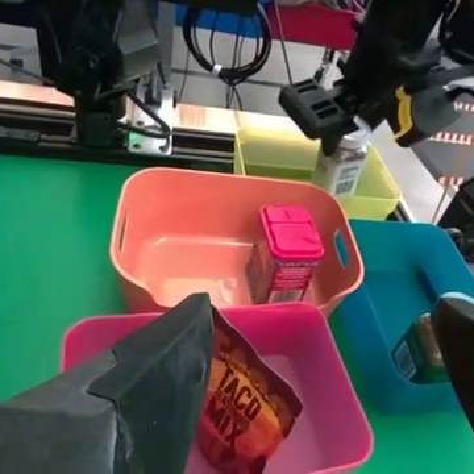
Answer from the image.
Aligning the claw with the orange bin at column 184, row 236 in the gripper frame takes 0.12m left and 0.10m down.
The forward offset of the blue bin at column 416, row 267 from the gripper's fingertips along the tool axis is 0.36m.
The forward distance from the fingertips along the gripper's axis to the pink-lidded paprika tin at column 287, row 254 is 0.23m.
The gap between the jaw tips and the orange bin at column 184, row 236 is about 0.36m.
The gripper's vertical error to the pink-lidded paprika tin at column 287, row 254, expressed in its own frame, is 0.08m down.
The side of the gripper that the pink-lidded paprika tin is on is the left.
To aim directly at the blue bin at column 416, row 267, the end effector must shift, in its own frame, down.
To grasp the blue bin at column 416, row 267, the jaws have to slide right.
